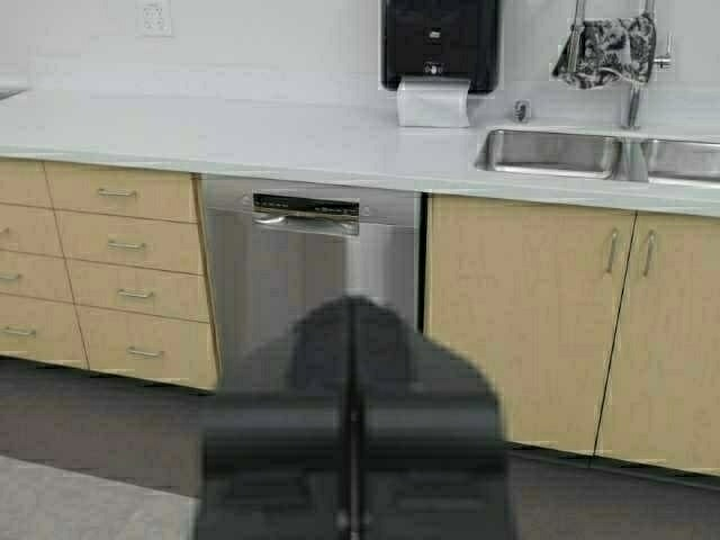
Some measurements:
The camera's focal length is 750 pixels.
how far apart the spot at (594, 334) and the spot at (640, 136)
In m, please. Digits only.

0.55

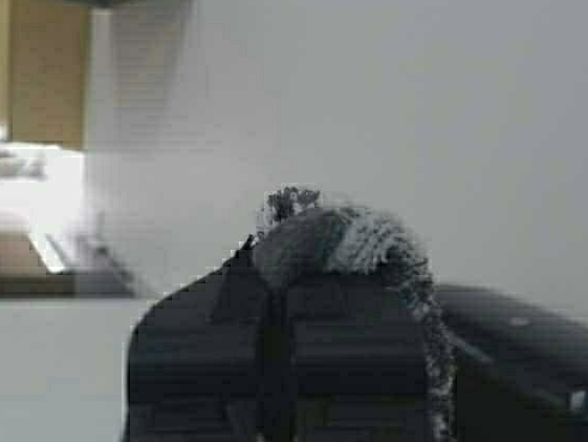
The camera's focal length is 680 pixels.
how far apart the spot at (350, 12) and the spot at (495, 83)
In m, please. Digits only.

0.32

